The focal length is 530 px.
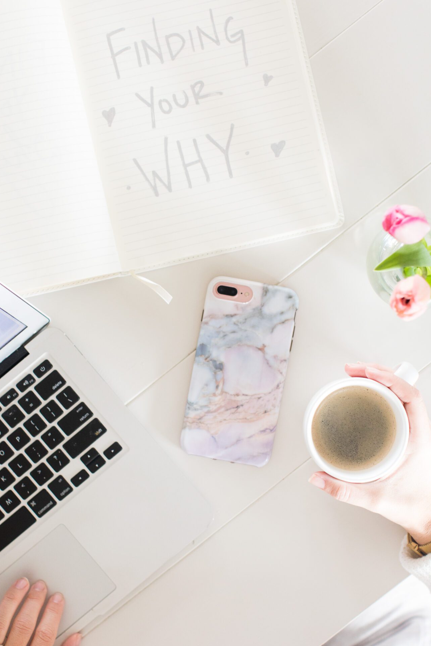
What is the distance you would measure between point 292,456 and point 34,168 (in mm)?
431

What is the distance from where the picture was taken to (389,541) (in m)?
0.58

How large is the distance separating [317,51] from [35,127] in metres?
0.33

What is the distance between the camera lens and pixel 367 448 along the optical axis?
0.51m

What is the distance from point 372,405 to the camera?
0.51 m

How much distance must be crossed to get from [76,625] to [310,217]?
0.52 meters

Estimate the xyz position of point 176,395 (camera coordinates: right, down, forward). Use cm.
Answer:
(-4, 8, 60)

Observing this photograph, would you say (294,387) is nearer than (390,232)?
No

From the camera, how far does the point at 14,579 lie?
570 millimetres

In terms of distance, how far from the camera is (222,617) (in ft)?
1.87

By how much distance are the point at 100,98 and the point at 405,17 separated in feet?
1.17

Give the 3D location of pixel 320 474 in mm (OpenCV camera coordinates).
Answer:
(103, 149, 515)

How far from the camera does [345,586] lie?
22.3 inches

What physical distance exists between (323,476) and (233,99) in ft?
1.38

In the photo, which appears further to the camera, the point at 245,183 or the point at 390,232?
the point at 245,183

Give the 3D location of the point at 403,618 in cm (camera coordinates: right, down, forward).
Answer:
(32, 50, 88)

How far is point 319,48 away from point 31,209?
0.37m

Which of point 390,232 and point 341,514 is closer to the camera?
point 390,232

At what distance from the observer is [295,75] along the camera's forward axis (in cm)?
61

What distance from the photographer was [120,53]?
616 mm

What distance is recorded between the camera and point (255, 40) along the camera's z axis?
2.01 feet
